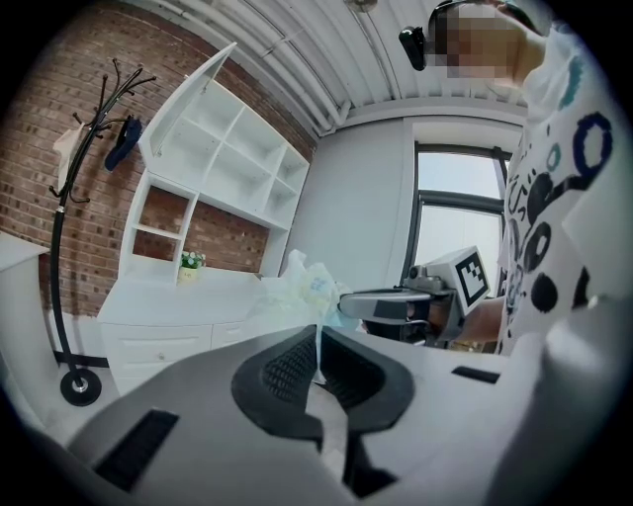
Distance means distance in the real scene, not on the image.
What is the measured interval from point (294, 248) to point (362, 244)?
2.324 ft

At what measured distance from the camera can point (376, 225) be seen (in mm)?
1144

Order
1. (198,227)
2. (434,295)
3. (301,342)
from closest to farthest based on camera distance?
(301,342), (434,295), (198,227)

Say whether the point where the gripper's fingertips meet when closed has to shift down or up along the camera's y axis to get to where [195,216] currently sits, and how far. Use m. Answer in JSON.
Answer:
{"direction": "up", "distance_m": 0.302}

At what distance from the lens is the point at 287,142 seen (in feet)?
3.309

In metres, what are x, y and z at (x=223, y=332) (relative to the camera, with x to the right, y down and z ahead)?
(-0.373, 0.320, 0.502)

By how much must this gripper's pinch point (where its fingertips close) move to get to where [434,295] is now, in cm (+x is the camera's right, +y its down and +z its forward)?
(13.1, -0.2, 3.6)

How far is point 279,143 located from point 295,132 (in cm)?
64.0

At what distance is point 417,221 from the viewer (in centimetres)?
121.6

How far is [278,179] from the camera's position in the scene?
1.024 m

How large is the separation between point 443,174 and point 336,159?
3.742 feet

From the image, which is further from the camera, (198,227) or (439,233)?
(439,233)

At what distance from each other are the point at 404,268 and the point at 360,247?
1.468 feet

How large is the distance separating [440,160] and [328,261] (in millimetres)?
1615

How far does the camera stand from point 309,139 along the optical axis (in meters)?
1.607

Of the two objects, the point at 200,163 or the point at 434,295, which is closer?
the point at 434,295

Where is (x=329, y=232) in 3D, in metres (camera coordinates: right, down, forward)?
(0.124, -0.185, 1.359)

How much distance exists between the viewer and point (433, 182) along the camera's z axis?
1187mm

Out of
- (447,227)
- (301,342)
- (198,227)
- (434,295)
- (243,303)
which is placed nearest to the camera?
(301,342)

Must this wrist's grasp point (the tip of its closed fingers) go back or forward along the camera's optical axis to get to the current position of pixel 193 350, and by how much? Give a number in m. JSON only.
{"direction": "forward", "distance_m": 0.295}

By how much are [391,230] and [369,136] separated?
3.608ft

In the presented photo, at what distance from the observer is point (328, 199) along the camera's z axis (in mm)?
1437

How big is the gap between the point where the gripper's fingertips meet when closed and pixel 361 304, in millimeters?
66

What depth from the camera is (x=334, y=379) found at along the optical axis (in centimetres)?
8.3

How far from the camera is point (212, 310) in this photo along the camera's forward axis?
55.3 centimetres

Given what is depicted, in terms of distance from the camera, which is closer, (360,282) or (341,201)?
(360,282)

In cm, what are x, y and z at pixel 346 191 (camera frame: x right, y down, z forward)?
(28.7, -58.6, 134.5)
